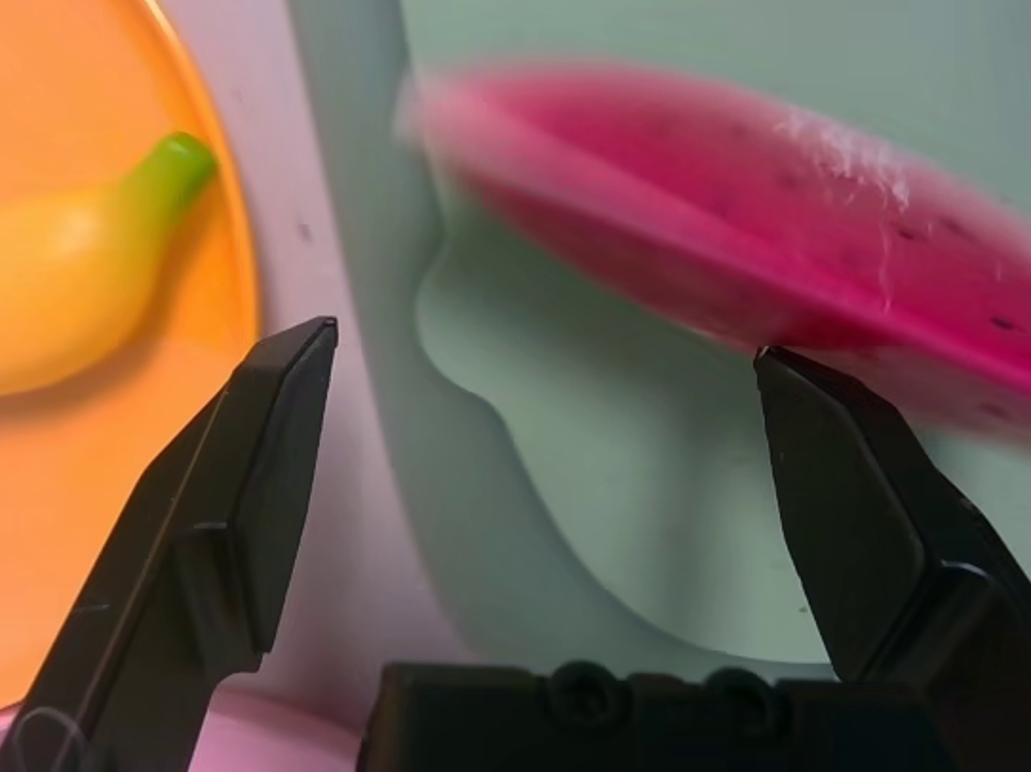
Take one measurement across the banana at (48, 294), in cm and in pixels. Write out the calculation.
Real size ≈ 3.4 cm
Edge pixels: (21, 202), (72, 373)
Size in the image = √((72 - 21)² + (373 - 202)²) = 178 px
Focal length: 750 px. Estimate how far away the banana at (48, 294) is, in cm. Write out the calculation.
Distance from the camera = focal length × real size / size in the image = 750 × 3.4 / 178 = 14.3 cm
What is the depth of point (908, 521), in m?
0.081
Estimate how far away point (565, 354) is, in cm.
16.5
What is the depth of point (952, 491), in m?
0.085
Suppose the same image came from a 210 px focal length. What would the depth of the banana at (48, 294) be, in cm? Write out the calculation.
Distance from the camera = focal length × real size / size in the image = 210 × 3.4 / 178 = 4.0 cm
